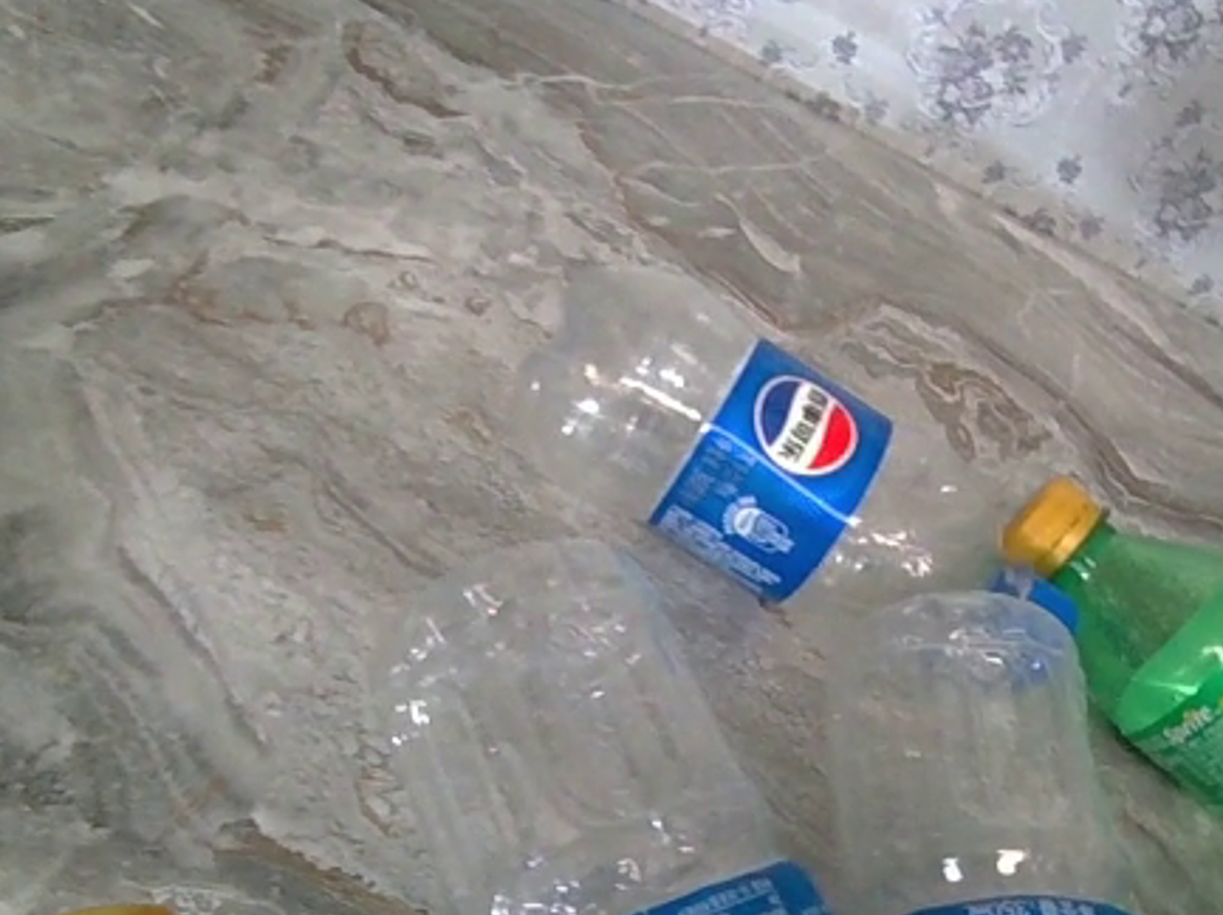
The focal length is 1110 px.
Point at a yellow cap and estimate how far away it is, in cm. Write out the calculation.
Location: (1057, 518)
Edge pixels: (1025, 504), (1073, 552)
Apparent span = sqrt((1073 - 1025)^2 + (552 - 504)^2) = 68 px
Physical span ≈ 1.9 cm
Distance = focal length * physical span / apparent span = 1110 * 1.9 / 68 = 31.0 cm
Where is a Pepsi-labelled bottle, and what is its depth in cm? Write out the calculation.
Location: (682, 419)
Edge pixels: (555, 343), (985, 581)
Apparent span = sqrt((985 - 555)^2 + (581 - 343)^2) = 491 px
Physical span ≈ 12.4 cm
Distance = focal length * physical span / apparent span = 1110 * 12.4 / 491 = 28.0 cm
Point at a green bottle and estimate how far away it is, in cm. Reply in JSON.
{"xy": [1221, 673], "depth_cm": 28.8}
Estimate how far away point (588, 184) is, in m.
0.384
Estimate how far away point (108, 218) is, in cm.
29.5
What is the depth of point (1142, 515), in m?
0.399
